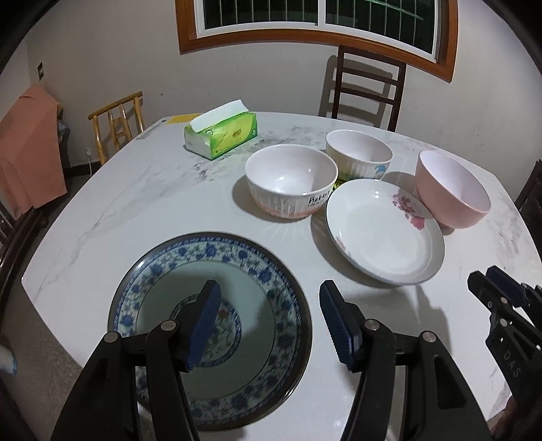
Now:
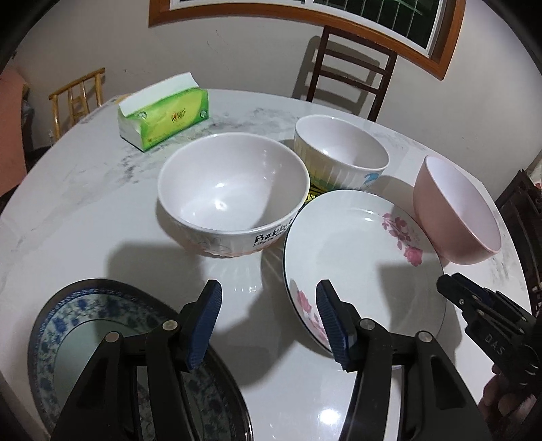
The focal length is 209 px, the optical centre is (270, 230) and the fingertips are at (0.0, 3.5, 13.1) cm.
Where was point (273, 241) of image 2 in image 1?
[319, 205]
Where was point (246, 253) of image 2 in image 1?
[302, 214]
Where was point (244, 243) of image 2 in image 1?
[302, 203]
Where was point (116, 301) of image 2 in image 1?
[214, 245]
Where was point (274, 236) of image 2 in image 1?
[320, 201]
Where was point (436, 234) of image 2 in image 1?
[432, 205]
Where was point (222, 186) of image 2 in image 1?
[282, 179]
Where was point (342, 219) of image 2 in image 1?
[362, 199]
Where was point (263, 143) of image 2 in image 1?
[307, 150]
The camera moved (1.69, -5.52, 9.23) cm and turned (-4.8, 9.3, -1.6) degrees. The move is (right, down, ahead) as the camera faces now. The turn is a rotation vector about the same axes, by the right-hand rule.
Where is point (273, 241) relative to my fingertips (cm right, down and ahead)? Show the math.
Same point in image 1: (319, 205)
Lens distortion: small
Corrected for the turn = (319, 205) rotated by (4.8, -9.3, 1.6) degrees = (286, 189)
Parallax in y = 189 − 241 = -52 px
Pixels from centre = 189 − 230 = -41 px
Depth = (focal length × move down − pixels from centre × move ahead) ÷ parallax = (209 × (-5.52) − (-41) × 9.23) ÷ (-52) = (-1153.68 − (-378.43)) ÷ (-52) = -775.25 ÷ (-52) = 14.9 cm
Right of the camera = (x − centre x) × depth ÷ focal length = (273 − 270) × 14.9 ÷ 209 = 0.2 cm
Down from the camera = (y − centre y) × depth ÷ focal length = (241 − 230) × 14.9 ÷ 209 = 0.8 cm
Offset = (right, down, depth) − fingertips = (0.2, 0.8, 14.9) − (0.0, 3.5, 13.1) = (0.2, -2.7, 1.8) cm
Is that point where the fingertips would close? no
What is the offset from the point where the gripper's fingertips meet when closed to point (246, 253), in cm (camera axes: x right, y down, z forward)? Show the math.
Same point in image 1: (302, 214)
Lens distortion: small
Corrected for the turn = (302, 214) rotated by (4.8, -9.3, 1.6) degrees = (269, 197)
Parallax in y = 197 − 253 = -56 px
Pixels from centre = 197 − 230 = -33 px
Depth = (focal length × move down − pixels from centre × move ahead) ÷ parallax = (209 × (-5.52) − (-33) × 9.23) ÷ (-56) = (-1153.68 − (-304.59)) ÷ (-56) = -849.09 ÷ (-56) = 15.2 cm
Right of the camera = (x − centre x) × depth ÷ focal length = (246 − 270) × 15.2 ÷ 209 = -1.7 cm
Down from the camera = (y − centre y) × depth ÷ focal length = (253 − 230) × 15.2 ÷ 209 = 1.7 cm
Offset = (right, down, depth) − fingertips = (-1.7, 1.7, 15.2) − (0.0, 3.5, 13.1) = (-1.7, -1.8, 2.1) cm
Is that point where the fingertips would close? no
